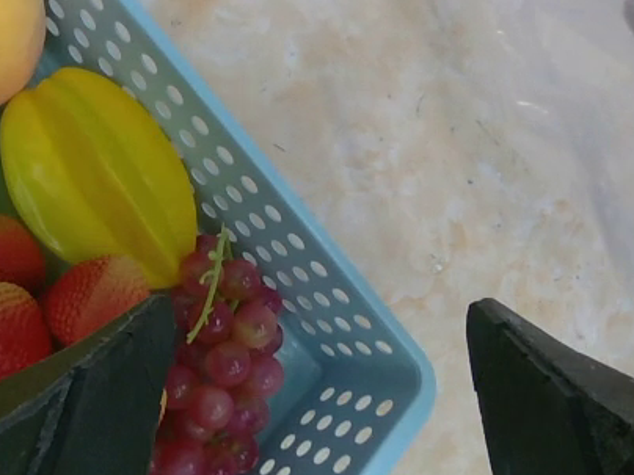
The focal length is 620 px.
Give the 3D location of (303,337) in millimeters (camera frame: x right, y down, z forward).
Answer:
(-7, 51, 309)

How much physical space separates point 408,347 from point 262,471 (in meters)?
0.092

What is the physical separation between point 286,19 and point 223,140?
144mm

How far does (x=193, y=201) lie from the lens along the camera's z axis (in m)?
0.286

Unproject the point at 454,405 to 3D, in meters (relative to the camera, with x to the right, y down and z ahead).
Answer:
(0.081, 0.099, 0.359)

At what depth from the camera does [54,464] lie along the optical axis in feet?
0.280

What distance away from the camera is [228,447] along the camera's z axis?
0.260m

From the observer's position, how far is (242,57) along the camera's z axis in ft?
1.084

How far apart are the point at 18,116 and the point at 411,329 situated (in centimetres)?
23.0

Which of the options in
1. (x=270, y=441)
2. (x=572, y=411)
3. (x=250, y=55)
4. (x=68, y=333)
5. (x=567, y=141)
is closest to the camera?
(x=572, y=411)

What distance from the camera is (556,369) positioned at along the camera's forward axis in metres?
0.099

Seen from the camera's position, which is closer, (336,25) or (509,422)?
(509,422)

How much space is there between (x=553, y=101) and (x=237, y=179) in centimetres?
28.8

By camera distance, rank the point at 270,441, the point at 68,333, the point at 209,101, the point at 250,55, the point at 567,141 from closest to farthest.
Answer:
the point at 68,333
the point at 209,101
the point at 270,441
the point at 250,55
the point at 567,141

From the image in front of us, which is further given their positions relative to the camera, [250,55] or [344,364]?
[250,55]

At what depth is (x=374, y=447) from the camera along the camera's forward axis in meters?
0.239

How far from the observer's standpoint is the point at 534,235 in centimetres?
41.0

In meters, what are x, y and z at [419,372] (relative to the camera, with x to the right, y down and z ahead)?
(0.042, 0.055, 0.252)

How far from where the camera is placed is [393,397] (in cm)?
25.8

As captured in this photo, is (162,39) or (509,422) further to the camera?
(162,39)

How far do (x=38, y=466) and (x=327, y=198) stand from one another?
0.269 meters

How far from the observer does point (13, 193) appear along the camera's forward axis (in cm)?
23.5

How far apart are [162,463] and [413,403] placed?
0.102 m
